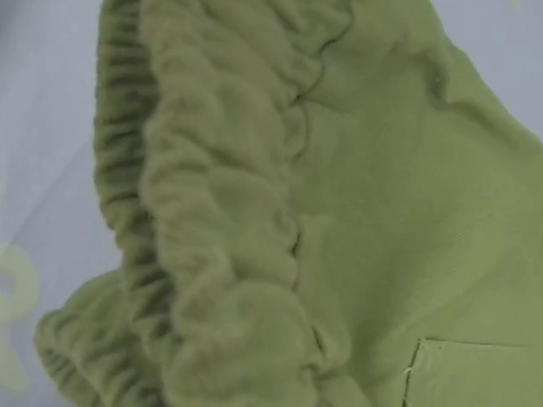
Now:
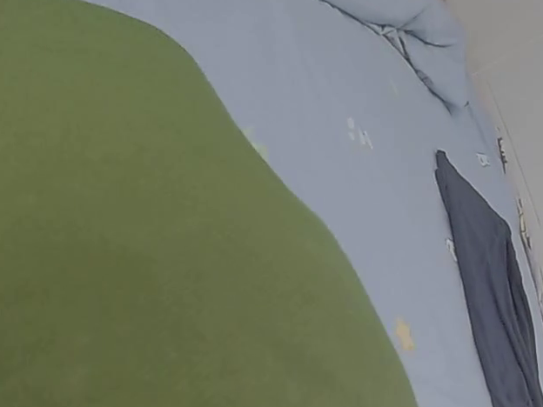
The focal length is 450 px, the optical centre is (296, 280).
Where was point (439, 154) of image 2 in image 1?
out of view
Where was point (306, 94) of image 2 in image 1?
out of view
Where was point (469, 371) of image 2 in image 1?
out of view
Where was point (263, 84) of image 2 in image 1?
out of view
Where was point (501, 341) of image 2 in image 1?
out of view
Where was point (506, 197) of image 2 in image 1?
out of view
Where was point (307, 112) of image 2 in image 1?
out of view
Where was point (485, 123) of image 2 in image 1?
out of view
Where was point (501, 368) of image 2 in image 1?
out of view
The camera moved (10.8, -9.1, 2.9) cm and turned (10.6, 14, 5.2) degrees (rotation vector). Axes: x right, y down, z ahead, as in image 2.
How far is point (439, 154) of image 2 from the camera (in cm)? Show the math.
Match in image 1: out of view, so can't triangulate
Estimated depth ≈ 71.0 cm
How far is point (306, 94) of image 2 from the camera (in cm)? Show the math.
Match in image 1: out of view, so can't triangulate
Estimated depth ≈ 45.8 cm
